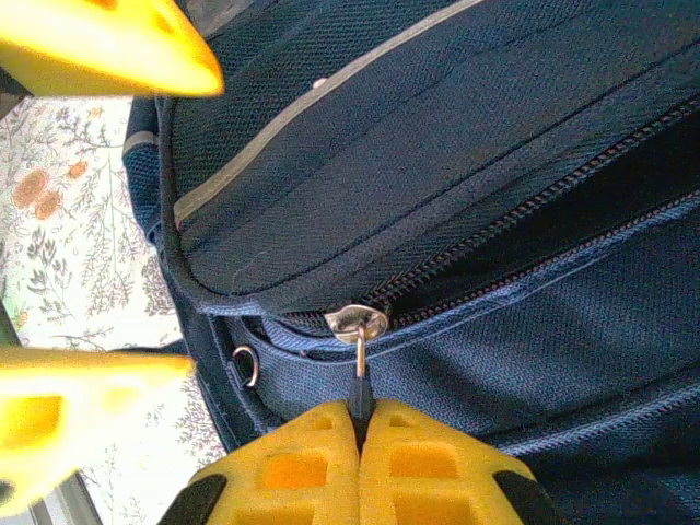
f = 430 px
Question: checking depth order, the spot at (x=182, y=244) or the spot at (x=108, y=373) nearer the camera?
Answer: The spot at (x=108, y=373).

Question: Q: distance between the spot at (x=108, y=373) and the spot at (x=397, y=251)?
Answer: Approx. 63 mm.

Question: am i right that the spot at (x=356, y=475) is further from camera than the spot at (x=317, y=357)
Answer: Nope.

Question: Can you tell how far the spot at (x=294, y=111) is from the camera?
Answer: Approx. 115 mm.

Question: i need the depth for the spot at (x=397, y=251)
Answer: Approx. 83 mm.

